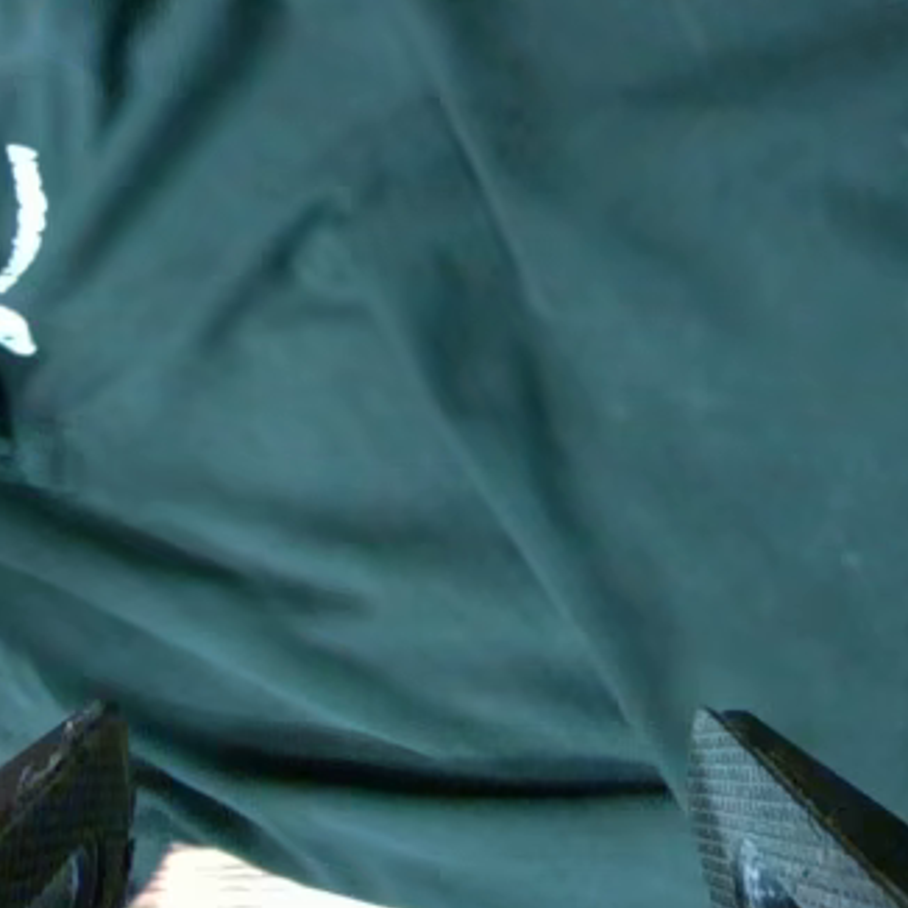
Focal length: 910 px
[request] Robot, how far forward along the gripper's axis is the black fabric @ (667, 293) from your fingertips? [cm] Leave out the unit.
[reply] 14.3
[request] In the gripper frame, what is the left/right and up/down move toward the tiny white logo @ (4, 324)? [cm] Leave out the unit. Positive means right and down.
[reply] [-18.7, 5.4]
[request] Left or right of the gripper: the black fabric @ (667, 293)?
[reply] right
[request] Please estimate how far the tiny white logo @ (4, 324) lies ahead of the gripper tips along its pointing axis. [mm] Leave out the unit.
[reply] 298
